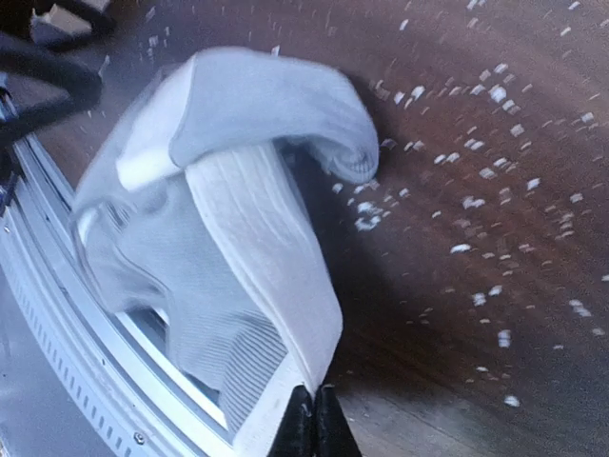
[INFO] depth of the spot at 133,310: 18.5cm.
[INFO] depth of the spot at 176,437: 16.8cm.
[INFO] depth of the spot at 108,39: 22.3cm.
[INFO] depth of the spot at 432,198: 13.5cm.
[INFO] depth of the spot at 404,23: 14.2cm.
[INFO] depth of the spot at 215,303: 14.7cm.
